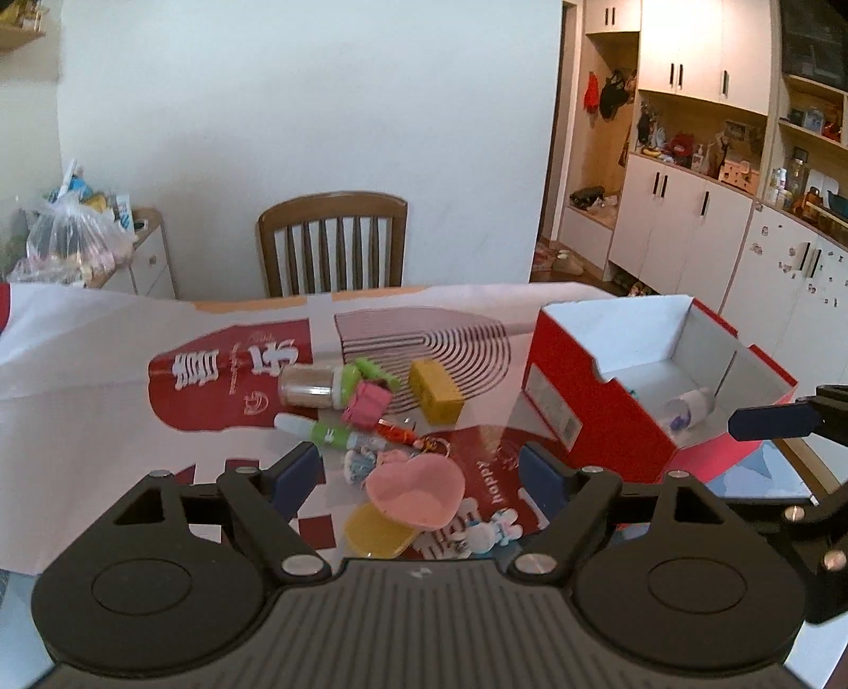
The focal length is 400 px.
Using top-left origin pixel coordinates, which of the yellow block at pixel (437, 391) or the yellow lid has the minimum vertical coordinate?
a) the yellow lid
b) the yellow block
b

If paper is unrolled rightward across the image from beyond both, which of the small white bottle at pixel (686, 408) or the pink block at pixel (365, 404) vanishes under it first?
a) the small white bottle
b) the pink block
b

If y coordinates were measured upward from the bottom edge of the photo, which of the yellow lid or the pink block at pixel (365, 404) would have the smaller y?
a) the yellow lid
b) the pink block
a

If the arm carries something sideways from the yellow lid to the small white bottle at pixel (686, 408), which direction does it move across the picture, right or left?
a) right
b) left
a

